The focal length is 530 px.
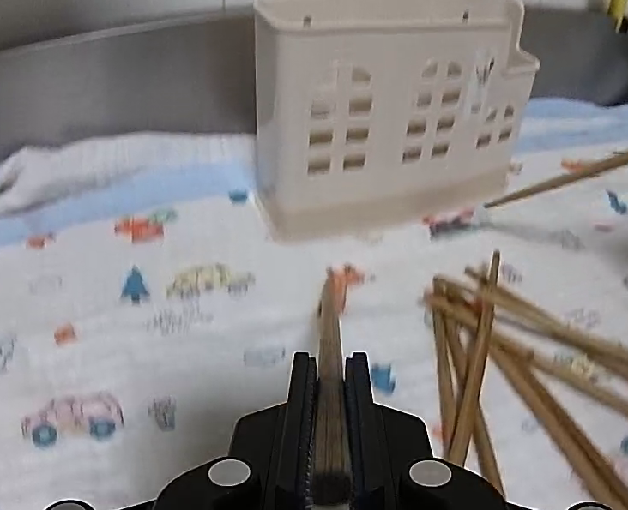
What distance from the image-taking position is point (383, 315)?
0.963 ft

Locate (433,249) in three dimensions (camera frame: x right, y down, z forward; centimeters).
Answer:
(7.8, -0.4, 33.9)

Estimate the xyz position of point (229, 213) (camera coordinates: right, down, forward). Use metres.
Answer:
(-0.058, -0.028, 0.358)

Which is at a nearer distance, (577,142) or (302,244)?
(302,244)

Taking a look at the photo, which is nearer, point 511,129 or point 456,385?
point 456,385

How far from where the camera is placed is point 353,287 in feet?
1.016

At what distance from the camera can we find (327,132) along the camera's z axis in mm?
298

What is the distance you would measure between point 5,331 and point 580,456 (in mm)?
313

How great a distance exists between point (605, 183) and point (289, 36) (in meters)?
0.318

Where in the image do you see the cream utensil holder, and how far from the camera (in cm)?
[389,111], 29.8 cm

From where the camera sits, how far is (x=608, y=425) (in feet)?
0.774

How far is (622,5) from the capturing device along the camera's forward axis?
1.608 feet

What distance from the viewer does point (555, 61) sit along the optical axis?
0.500 meters

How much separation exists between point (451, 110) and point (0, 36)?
12.86 inches

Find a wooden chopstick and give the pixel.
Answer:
(330, 359)

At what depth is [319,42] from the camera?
25.7 cm

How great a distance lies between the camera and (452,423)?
0.787 feet

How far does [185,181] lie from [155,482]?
0.743 feet
